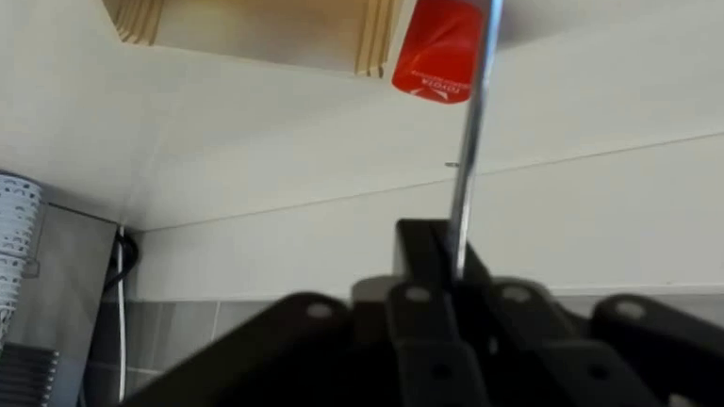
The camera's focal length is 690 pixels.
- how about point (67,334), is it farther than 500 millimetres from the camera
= yes
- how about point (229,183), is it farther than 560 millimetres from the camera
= yes
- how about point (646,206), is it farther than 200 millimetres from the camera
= yes
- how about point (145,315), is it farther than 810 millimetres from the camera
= yes
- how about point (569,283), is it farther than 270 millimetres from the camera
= yes
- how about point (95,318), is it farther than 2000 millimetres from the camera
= no
